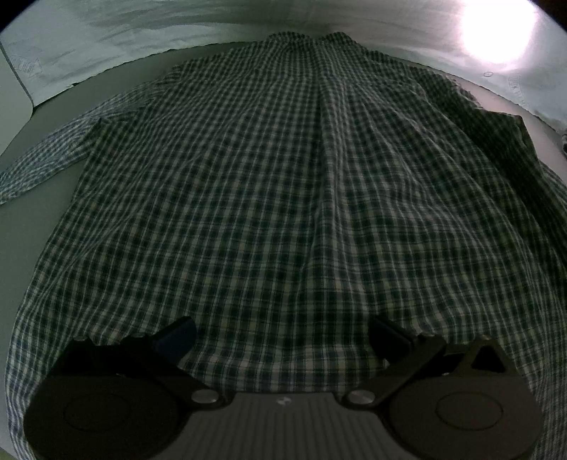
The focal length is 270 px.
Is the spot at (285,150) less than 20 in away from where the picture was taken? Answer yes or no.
yes
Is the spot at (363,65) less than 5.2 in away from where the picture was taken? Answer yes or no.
no
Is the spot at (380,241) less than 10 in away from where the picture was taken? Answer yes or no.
yes
